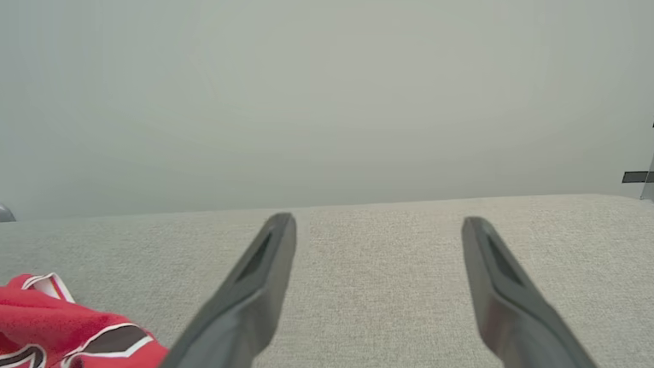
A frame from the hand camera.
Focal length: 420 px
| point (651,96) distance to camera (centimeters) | 55.4 |
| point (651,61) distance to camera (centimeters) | 53.2 |
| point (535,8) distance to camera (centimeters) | 52.6 |
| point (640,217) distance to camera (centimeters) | 41.3 |
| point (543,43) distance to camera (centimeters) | 54.5 |
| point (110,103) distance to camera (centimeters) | 70.1 |
